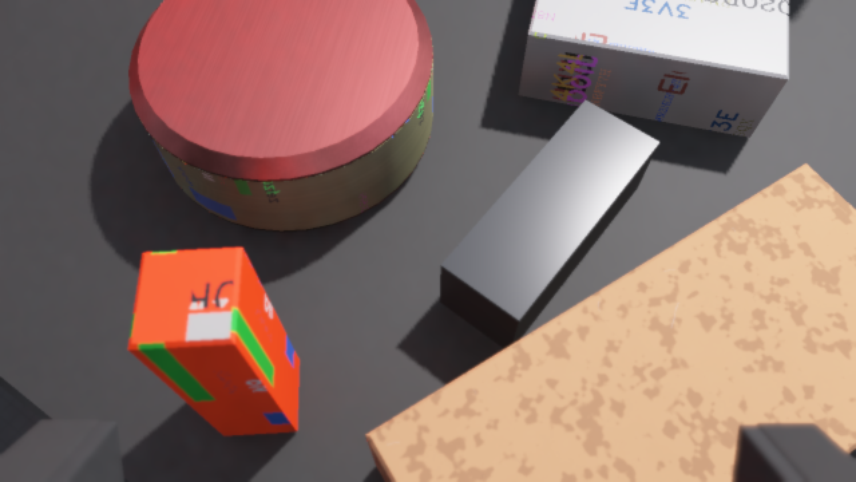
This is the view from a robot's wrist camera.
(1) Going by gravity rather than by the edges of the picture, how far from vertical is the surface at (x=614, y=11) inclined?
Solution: About 90°.
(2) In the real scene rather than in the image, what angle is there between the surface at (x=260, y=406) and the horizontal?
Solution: About 90°.
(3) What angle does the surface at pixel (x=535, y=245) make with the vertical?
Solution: About 90°.
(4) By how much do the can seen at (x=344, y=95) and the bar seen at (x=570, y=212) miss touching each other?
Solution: About 1.2 inches.
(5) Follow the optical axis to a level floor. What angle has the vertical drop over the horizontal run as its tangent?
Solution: About 62°.
